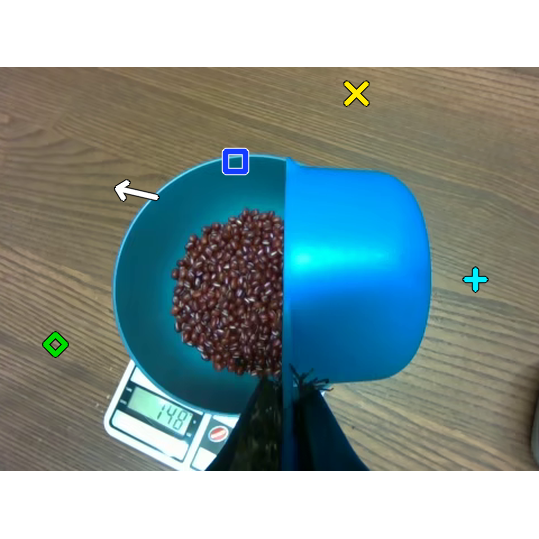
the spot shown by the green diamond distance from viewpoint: 33 centimetres
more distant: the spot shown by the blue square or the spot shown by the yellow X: The spot shown by the yellow X
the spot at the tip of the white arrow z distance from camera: 37 centimetres
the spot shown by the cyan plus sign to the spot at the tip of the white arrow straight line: 35 centimetres
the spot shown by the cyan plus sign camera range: 32 centimetres
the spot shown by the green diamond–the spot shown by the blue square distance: 23 centimetres
